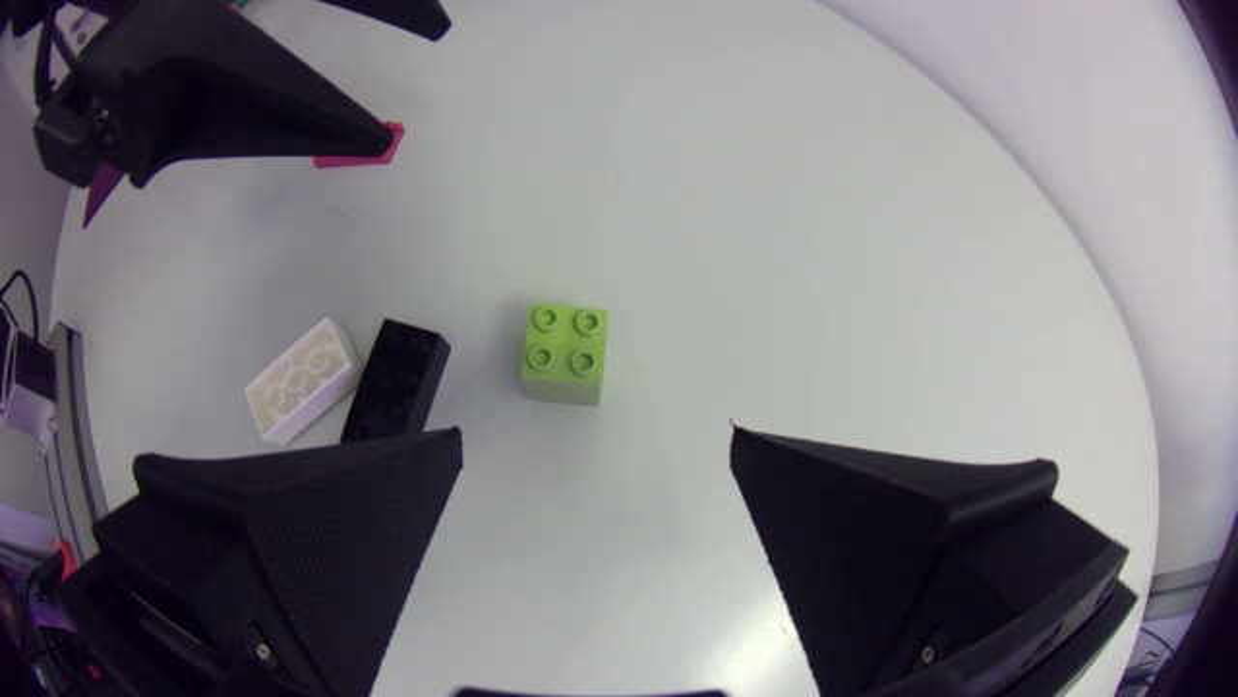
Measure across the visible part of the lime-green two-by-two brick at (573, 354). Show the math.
Actual size ≈ 3.1 cm
Edge pixels: (523, 348), (603, 358)
Apparent size = √((603 - 523)² + (358 - 348)²) = 81 px
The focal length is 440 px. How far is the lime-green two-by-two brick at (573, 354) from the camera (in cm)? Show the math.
Distance = focal length × actual size / apparent size = 440 × 3.1 / 81 = 16.8 cm
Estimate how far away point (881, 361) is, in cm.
21.2
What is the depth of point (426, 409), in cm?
18.9
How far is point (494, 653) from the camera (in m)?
0.153
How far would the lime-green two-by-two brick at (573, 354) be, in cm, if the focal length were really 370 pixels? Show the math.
Distance = focal length × actual size / apparent size = 370 × 3.1 / 81 = 14.2 cm
